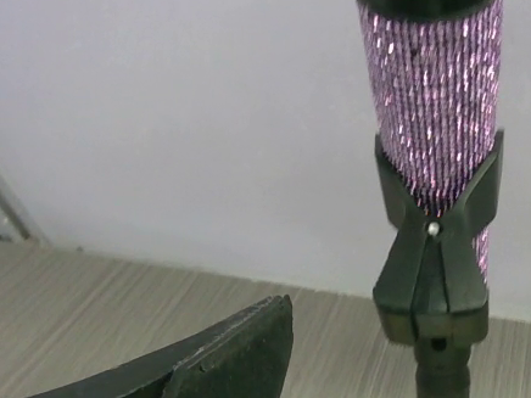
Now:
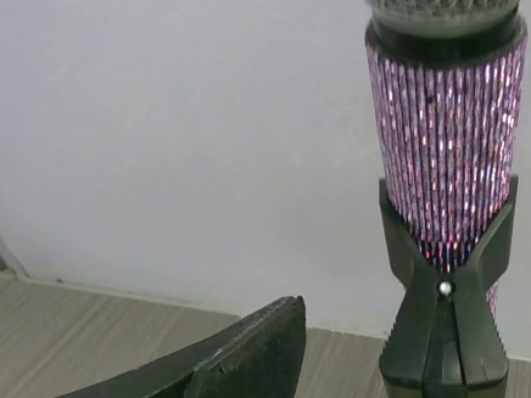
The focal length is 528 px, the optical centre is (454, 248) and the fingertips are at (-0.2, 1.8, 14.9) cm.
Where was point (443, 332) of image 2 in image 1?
[431, 267]
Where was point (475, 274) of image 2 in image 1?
[461, 218]
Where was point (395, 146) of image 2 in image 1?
[385, 98]
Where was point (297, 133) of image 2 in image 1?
[301, 100]
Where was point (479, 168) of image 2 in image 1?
[462, 118]
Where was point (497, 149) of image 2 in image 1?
[479, 99]
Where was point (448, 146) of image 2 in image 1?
[433, 96]
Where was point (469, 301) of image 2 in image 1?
[455, 241]
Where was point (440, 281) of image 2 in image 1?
[428, 222]
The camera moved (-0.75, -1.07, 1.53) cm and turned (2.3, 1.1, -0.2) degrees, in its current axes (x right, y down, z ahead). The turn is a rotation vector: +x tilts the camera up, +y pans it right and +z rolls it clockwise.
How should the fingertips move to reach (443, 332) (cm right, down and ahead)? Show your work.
In image 1: (431, 267)
Lens distortion: small
Without the rotation = (431, 267) rotated by (-2.3, -1.1, 0.2) degrees = (421, 288)
Parallax in y = 288 - 332 = -44 px
Pixels from centre = 288 - 248 = 40 px
Depth = (focal length × move down - pixels from centre × move ahead) / parallax = (528 × (-1.07) - 40 × 1.53) / (-44) = (-564.96 - 61.2) / (-44) = -626.16 / (-44) = 14.2 cm
Right of the camera = (x - centre x) × depth / focal length = (443 - 454) × 14.2 / 528 = -0.3 cm
Down from the camera = (y - centre y) × depth / focal length = (332 - 248) × 14.2 / 528 = 2.3 cm
Offset = (right, down, depth) - fingertips = (-0.3, 2.3, 14.2) - (-0.2, 1.8, 14.9) = (-0.1, 0.5, -0.7) cm
Between the fingers? yes
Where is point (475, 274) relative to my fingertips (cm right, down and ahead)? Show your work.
In image 1: (461, 218)
Lens distortion: small
Without the rotation = (461, 218) rotated by (-2.3, -1.1, 0.2) degrees = (451, 239)
Parallax in y = 239 - 274 = -35 px
Pixels from centre = 239 - 248 = -9 px
Depth = (focal length × move down - pixels from centre × move ahead) / parallax = (528 × (-1.07) - (-9) × 1.53) / (-35) = (-564.96 - (-13.77)) / (-35) = -551.19 / (-35) = 15.7 cm
Right of the camera = (x - centre x) × depth / focal length = (475 - 454) × 15.7 / 528 = 0.6 cm
Down from the camera = (y - centre y) × depth / focal length = (274 - 248) × 15.7 / 528 = 0.8 cm
Offset = (right, down, depth) - fingertips = (0.6, 0.8, 15.7) - (-0.2, 1.8, 14.9) = (0.8, -1.0, 0.8) cm
Between the fingers? maybe
